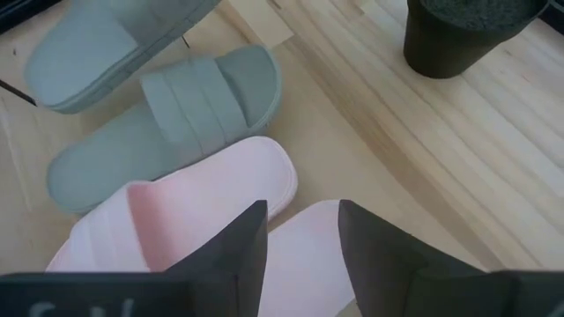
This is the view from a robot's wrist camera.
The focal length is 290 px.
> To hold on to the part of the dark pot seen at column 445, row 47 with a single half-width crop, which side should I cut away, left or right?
left
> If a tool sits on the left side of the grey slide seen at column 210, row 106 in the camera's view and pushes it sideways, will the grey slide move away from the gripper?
no
